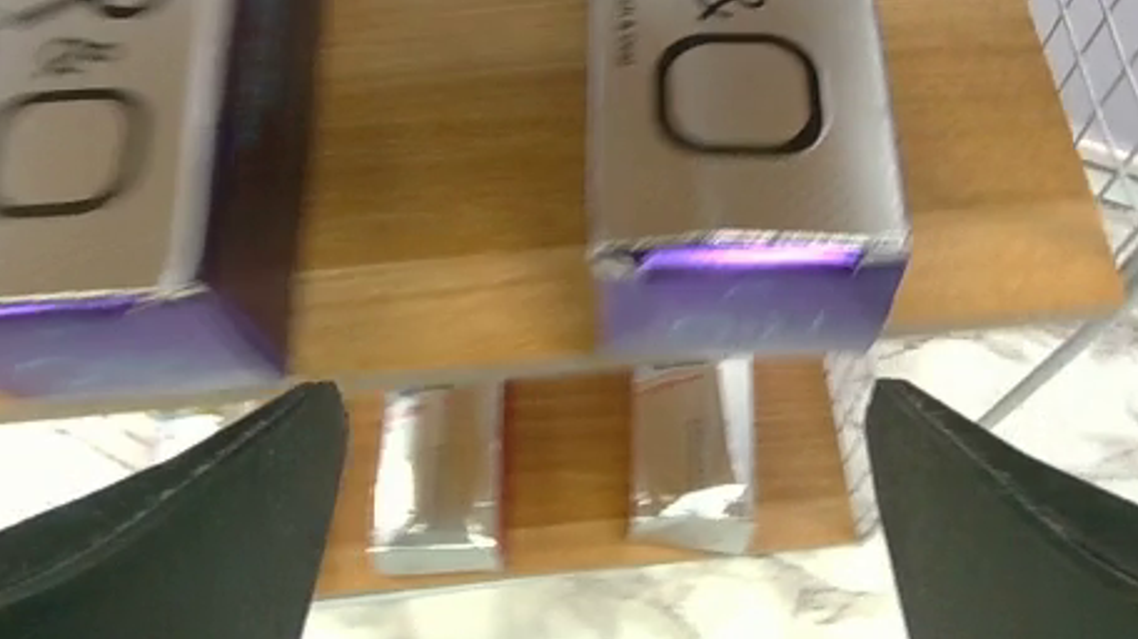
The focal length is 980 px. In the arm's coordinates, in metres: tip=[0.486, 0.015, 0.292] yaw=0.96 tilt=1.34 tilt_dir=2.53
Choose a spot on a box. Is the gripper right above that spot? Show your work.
Box: pixel (93, 220)
Spot straight below the gripper: (618, 634)
Gap right in the image ≈ -0.075 m
Gap up in the image ≈ 0.023 m
Image right, in the arm's axes = (cos(yaw), sin(yaw)) = (cos(0.96), sin(0.96)) = (0.574, 0.819)
Image up, in the arm's axes = (-sin(yaw), cos(yaw)) = (-0.819, 0.574)
Move = gap right · image right + gap up · image up = -0.075 · (0.574, 0.819) + 0.023 · (-0.819, 0.574) = (-0.062, -0.048) m
New position = tip + move = (0.486, 0.015) + (-0.062, -0.048) = (0.424, -0.033) m
Distance to move = √((-0.062)² + (-0.048)²) = 0.078 m
Lined up (within 0.02 m)? 0.078 ≥ 0.02, so no
